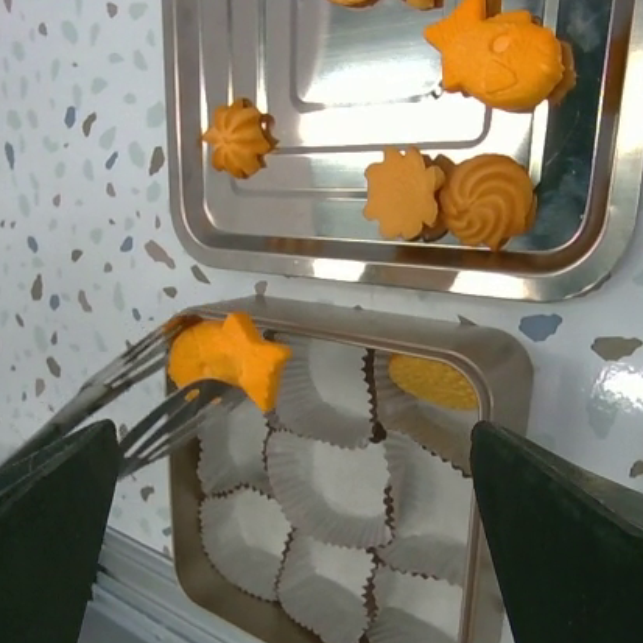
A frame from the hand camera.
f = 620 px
Moving forward 8 centimeters along where it's aimed, does the hand stay short of the fish-shaped orange cookie near (502, 59)? Answer in JSON.
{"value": true}

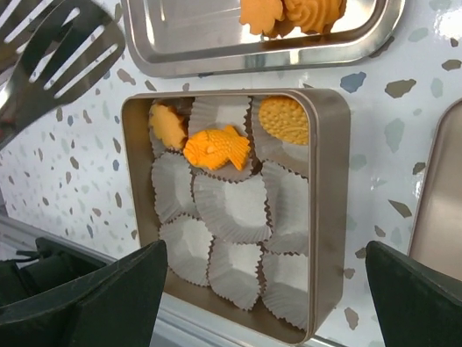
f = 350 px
Moving forward 10 centimeters along where it's aimed, does the hand stay short of the steel tray near (181, 32)? Answer in JSON.
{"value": true}

